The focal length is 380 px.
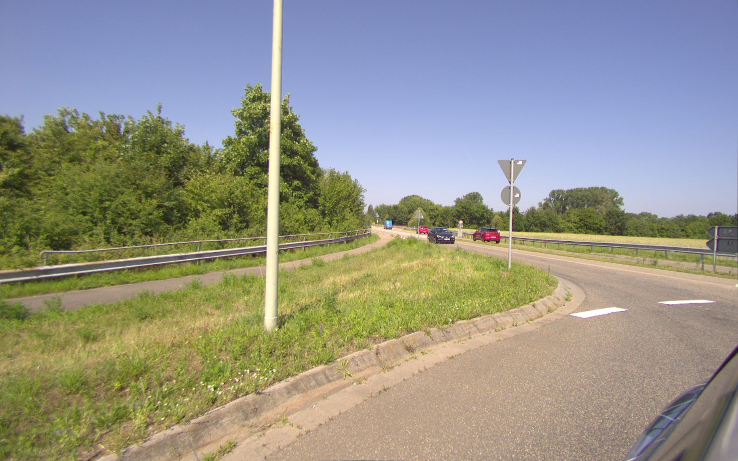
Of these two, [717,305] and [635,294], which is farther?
[635,294]

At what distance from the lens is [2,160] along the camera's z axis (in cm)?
1437

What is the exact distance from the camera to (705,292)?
374 inches

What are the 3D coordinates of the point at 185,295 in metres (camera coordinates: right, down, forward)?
(-4.18, 1.57, 8.92)

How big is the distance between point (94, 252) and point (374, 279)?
8603 millimetres

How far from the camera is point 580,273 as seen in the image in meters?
13.3

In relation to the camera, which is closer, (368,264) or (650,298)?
(650,298)

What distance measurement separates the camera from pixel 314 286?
10704 mm

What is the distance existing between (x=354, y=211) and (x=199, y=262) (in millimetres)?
28855

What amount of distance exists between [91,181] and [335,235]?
15416 mm

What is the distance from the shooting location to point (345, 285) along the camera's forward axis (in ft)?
34.5

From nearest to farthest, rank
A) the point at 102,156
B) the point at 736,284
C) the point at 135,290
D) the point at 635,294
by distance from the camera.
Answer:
the point at 635,294 → the point at 135,290 → the point at 736,284 → the point at 102,156

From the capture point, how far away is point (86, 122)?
18435 mm

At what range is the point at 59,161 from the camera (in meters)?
17.7

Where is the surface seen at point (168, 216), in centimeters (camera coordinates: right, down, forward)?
(-866, -43, 1691)

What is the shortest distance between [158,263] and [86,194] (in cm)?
464

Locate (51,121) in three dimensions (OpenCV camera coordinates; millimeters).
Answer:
(-12932, -4147, 15794)

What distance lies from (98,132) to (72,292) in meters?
11.2

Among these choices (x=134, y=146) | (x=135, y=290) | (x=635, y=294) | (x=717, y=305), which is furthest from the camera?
(x=134, y=146)

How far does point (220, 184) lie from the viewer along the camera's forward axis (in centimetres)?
2134

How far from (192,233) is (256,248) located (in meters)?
2.74

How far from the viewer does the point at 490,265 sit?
1196 centimetres

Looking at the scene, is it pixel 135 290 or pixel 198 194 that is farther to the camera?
pixel 198 194
